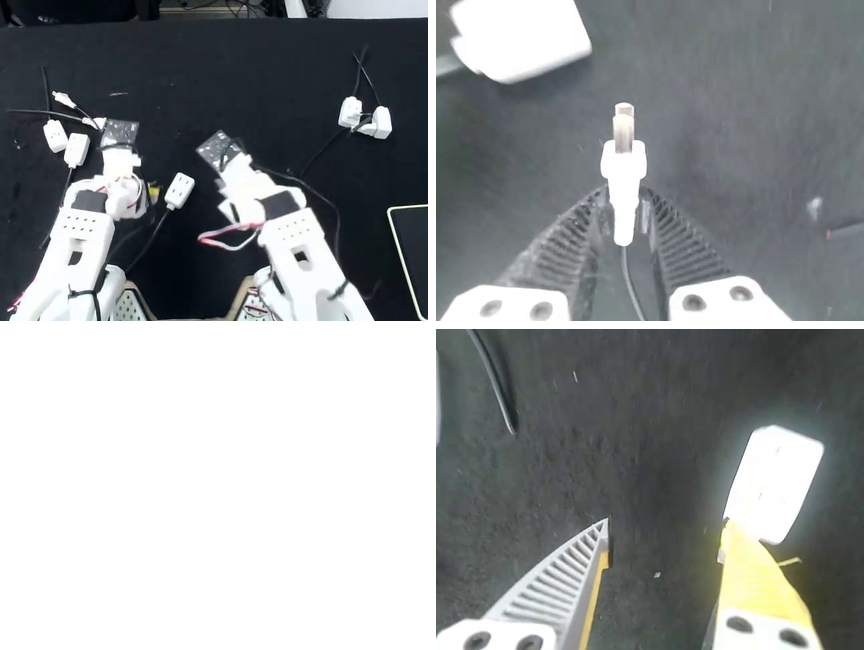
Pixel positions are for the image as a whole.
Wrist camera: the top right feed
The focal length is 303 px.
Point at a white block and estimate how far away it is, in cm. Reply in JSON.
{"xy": [519, 37], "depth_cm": 12.9}
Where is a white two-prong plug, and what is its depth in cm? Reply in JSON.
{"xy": [623, 164], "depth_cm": 11.1}
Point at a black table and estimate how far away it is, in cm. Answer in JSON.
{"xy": [756, 99], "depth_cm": 16.2}
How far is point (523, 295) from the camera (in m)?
0.071
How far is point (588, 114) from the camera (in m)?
0.155
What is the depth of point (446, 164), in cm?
15.2
